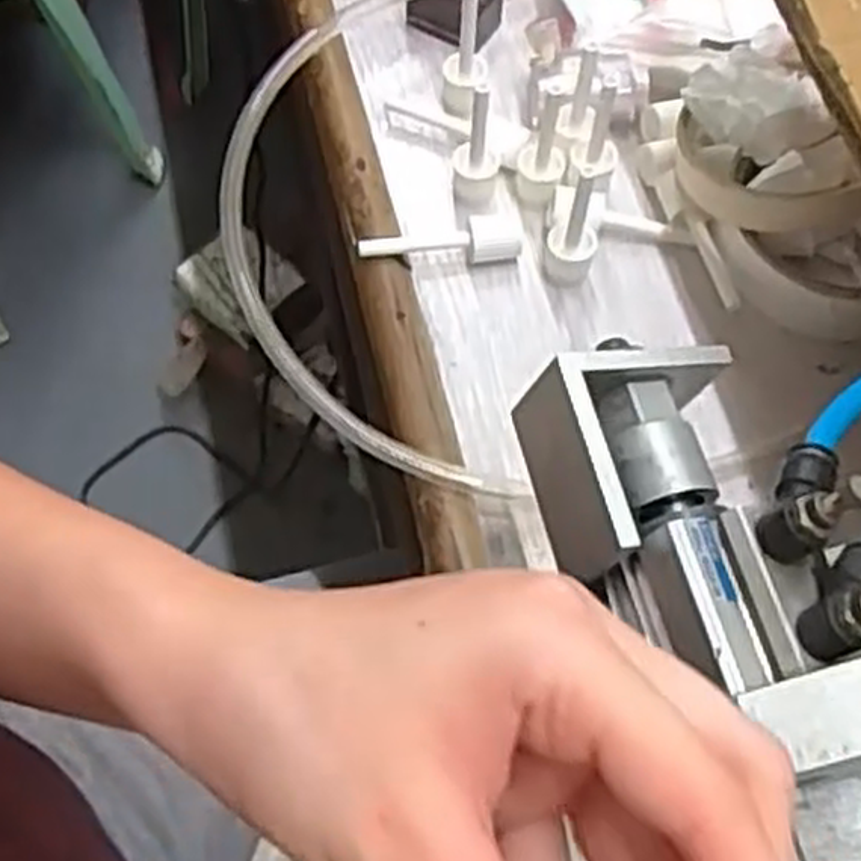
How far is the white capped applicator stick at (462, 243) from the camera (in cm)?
45.2
